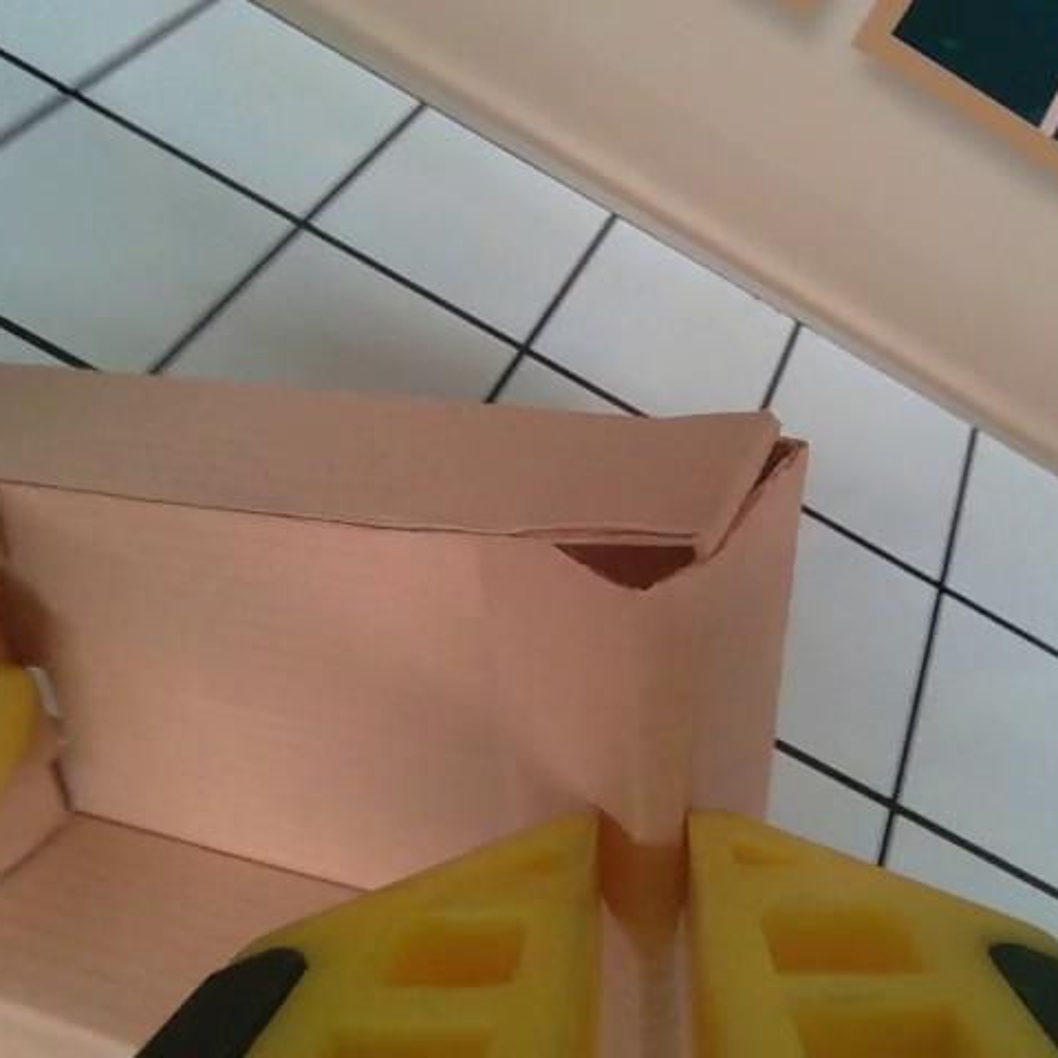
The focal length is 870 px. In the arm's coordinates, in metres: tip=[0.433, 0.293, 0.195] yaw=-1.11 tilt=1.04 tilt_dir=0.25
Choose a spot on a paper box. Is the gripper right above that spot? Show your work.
Paper box: at (276, 660)
Spot straight below the gripper: (640, 859)
Error right in the picture ≈ -0.045 m
Error up in the picture ≈ 0.040 m
Picture right, in the arm's axes = (cos(yaw), sin(yaw)) = (cos(-1.11), sin(-1.11)) = (0.445, -0.896)
Picture up, in the arm's axes = (-sin(yaw), cos(yaw)) = (0.896, 0.445)
Move = error right × picture right + error up × picture up = -0.045 × (0.445, -0.896) + 0.040 × (0.896, 0.445) = (0.016, 0.058) m
New position = tip + move = (0.433, 0.293) + (0.016, 0.058) = (0.449, 0.351) m
Length of the move = √(0.016² + 0.058²) = 0.060 m
Lined up (within 0.02 m)? 0.060 ≥ 0.02, so no
